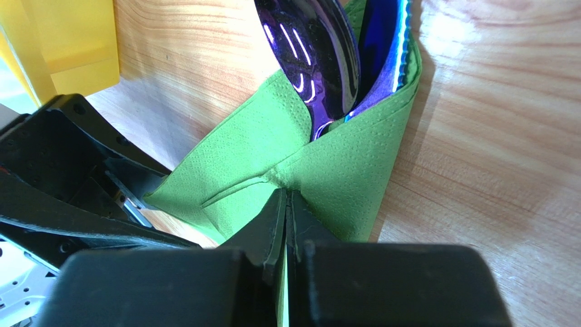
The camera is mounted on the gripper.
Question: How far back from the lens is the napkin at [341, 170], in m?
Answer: Estimated at 0.108 metres.

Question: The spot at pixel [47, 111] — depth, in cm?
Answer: Its depth is about 17.9 centimetres.

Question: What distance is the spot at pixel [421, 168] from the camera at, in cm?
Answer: Depth: 9.6 centimetres.

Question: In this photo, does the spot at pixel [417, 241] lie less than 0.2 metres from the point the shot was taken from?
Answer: yes

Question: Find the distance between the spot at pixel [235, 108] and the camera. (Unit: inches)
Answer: I'd say 6.0 inches.

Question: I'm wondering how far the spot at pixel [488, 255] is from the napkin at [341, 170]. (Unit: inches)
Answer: Roughly 2.1 inches.

